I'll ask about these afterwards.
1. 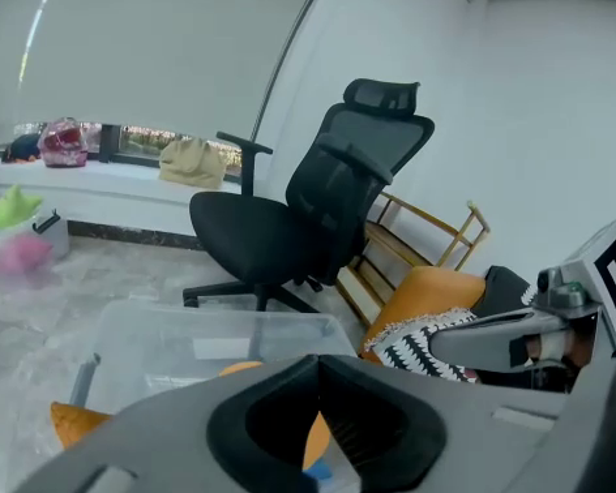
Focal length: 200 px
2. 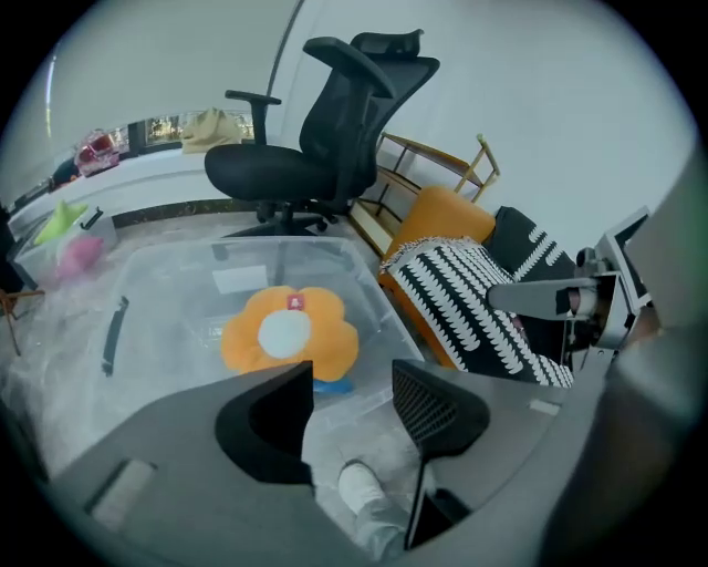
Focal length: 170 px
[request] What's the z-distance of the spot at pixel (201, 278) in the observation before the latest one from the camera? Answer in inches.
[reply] 35.2
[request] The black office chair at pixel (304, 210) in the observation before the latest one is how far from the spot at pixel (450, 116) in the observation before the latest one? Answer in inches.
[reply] 45.0
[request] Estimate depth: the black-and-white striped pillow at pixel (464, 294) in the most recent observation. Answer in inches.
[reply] 15.1
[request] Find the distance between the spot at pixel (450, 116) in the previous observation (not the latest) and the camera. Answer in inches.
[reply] 38.0
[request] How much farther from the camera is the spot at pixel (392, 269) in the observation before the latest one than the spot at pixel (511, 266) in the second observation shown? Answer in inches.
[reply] 23.2
